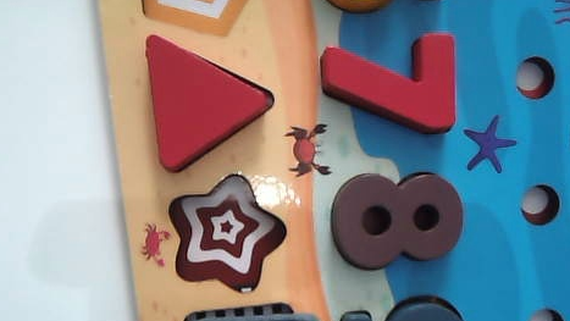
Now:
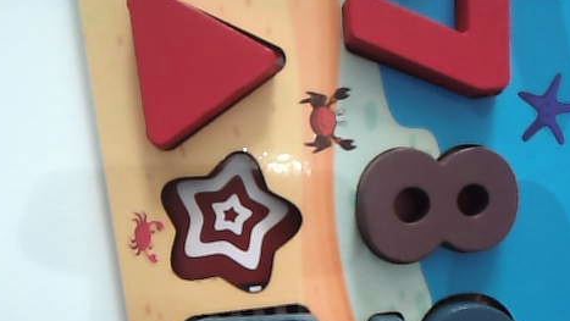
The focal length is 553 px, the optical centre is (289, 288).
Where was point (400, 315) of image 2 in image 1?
[368, 313]
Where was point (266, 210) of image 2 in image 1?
[256, 223]
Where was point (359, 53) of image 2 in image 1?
[334, 96]
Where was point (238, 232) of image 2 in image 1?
[232, 242]
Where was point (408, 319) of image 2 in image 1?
[374, 316]
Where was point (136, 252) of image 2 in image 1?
[146, 257]
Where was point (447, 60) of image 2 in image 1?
[404, 104]
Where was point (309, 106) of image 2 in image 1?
[293, 138]
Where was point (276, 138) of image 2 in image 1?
[265, 164]
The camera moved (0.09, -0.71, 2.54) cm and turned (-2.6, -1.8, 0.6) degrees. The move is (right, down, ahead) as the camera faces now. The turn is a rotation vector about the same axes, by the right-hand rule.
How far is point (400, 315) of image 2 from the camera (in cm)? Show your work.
In image 1: (368, 313)
Lens distortion: small
With the camera's turn undone = (368, 313) rotated by (2.6, 1.8, -0.6) degrees = (386, 287)
Shift in y = 287 - 315 = -28 px
Pixels from centre = 287 - 288 = -1 px
Depth = (focal length * move down - pixels from centre * move ahead) / shift = (553 * (-0.71) - (-1) * 2.54) / (-28) = (-392.63 - (-2.54)) / (-28) = -390.09 / (-28) = 13.9 cm
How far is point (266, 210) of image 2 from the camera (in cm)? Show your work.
In image 1: (256, 223)
Lens distortion: small
With the camera's turn undone = (256, 223) rotated by (2.6, 1.8, -0.6) degrees = (272, 198)
Shift in y = 198 - 210 = -12 px
Pixels from centre = 198 - 288 = -90 px
Depth = (focal length * move down - pixels from centre * move ahead) / shift = (553 * (-0.71) - (-90) * 2.54) / (-12) = (-392.63 - (-228.6)) / (-12) = -164.03 / (-12) = 13.7 cm
